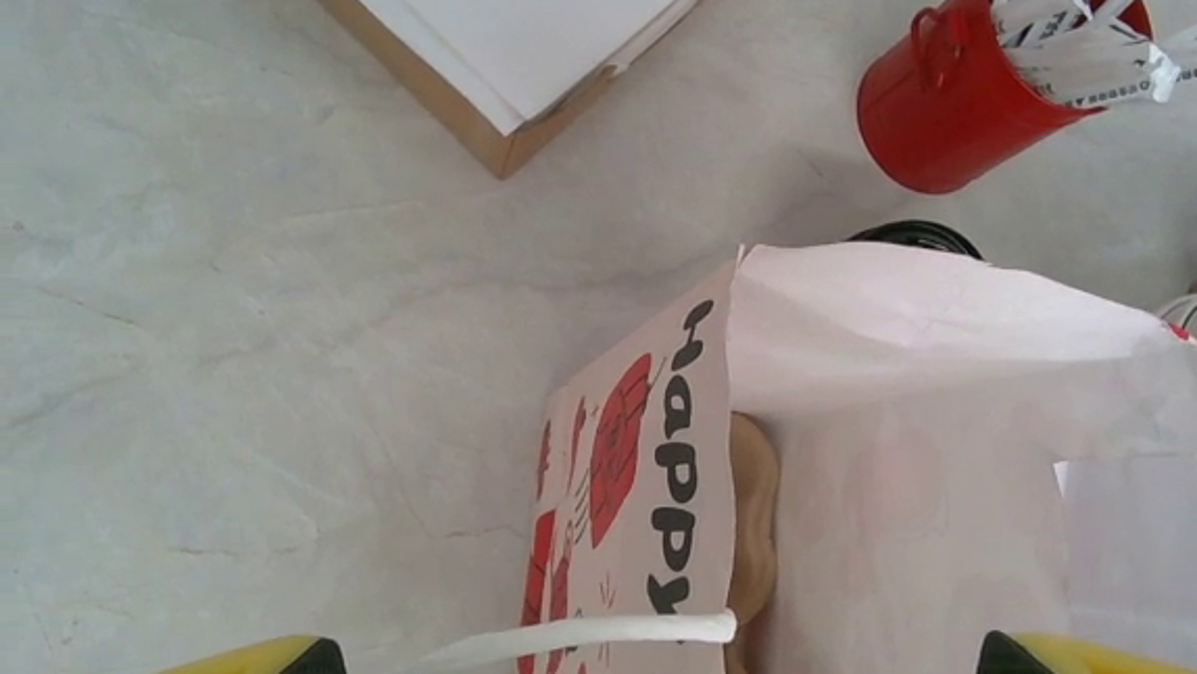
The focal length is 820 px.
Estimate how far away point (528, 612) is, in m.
0.373
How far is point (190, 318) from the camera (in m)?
0.357
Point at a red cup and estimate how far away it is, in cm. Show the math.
Pixel: (947, 109)
Endpoints: (913, 22), (1004, 159)
Span in the image = √((1004 − 913)² + (159 − 22)²) = 164 px
Actual span ≈ 8.5 cm
Distance from the camera = focal length × actual span ÷ span in the image = 820 × 8.5 ÷ 164 = 42.5 cm
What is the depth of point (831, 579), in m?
0.333
